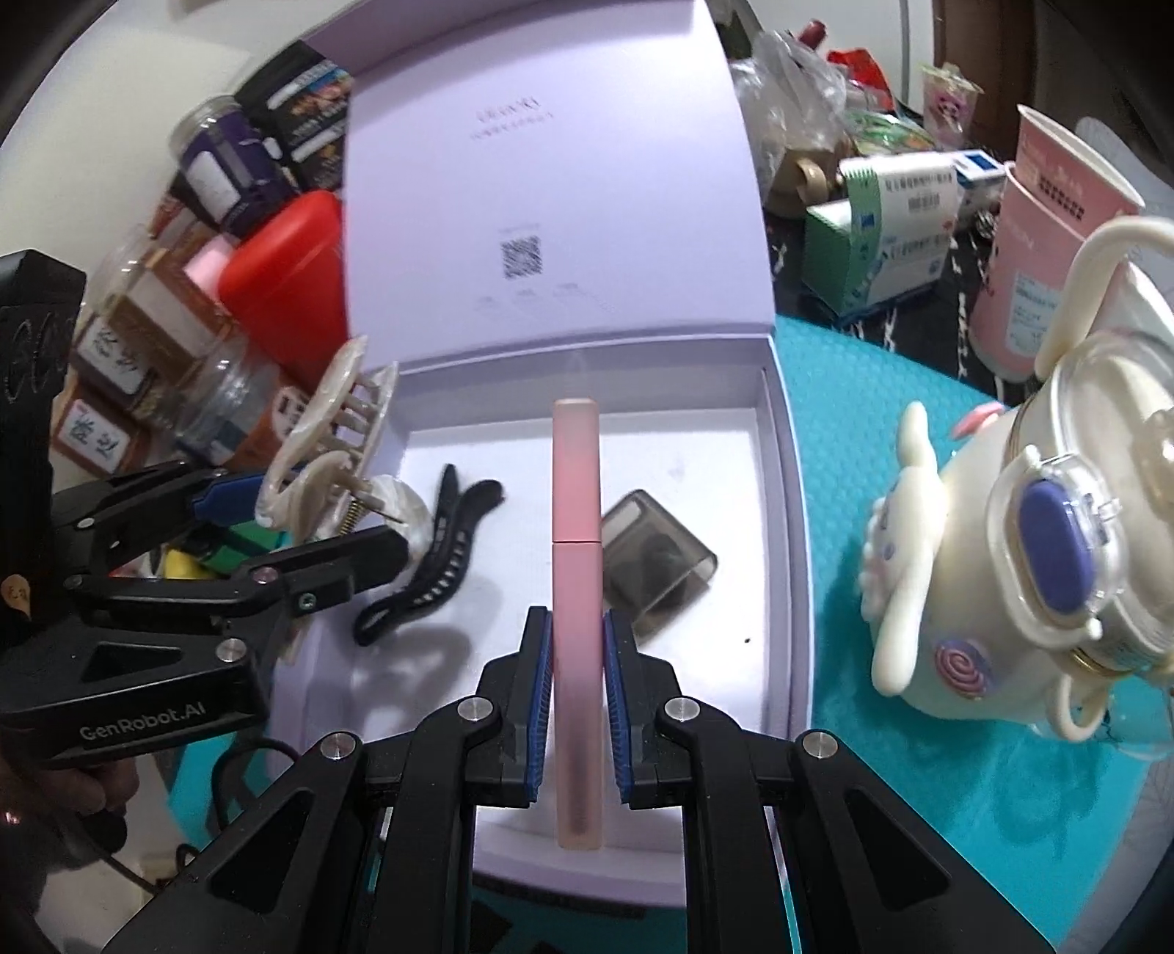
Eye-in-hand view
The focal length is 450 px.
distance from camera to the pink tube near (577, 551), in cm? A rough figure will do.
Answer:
Roughly 12 centimetres from the viewpoint.
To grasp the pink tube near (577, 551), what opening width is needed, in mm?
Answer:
The pink tube near (577, 551): about 12 millimetres.
